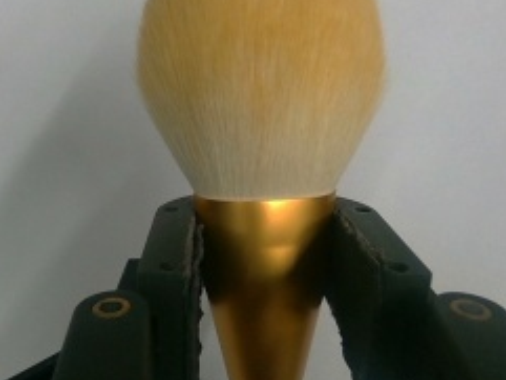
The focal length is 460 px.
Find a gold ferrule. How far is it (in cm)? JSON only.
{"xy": [263, 234], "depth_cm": 8.0}
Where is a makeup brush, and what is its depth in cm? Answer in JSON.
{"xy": [261, 64], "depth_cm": 6.7}
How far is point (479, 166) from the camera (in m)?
0.162
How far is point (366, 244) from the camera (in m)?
0.076
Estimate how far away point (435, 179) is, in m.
0.160
